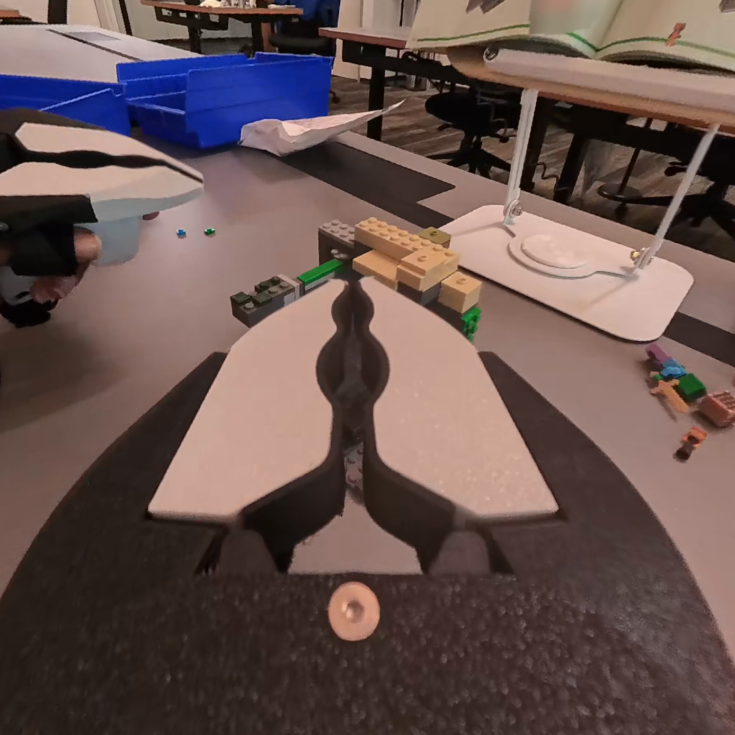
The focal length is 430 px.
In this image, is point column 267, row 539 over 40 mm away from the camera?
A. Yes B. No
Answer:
A
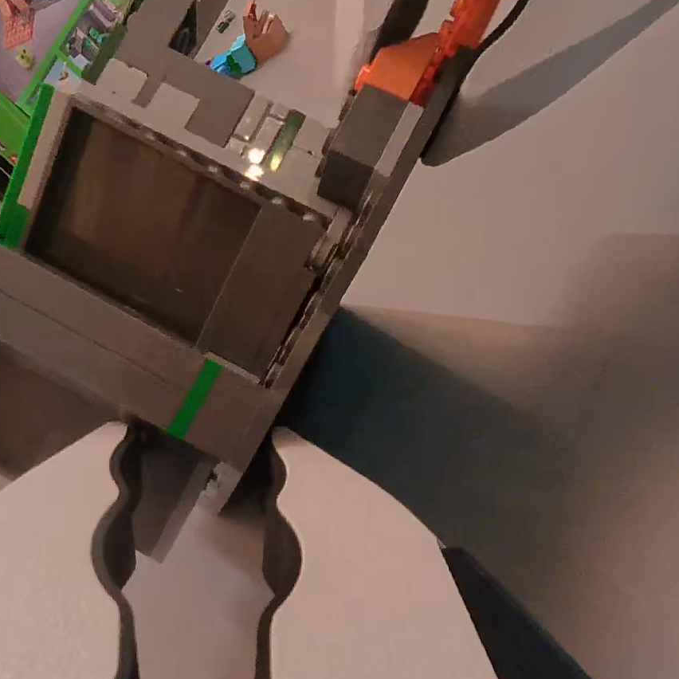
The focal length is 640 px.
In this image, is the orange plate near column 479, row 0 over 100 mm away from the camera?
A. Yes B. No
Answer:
A
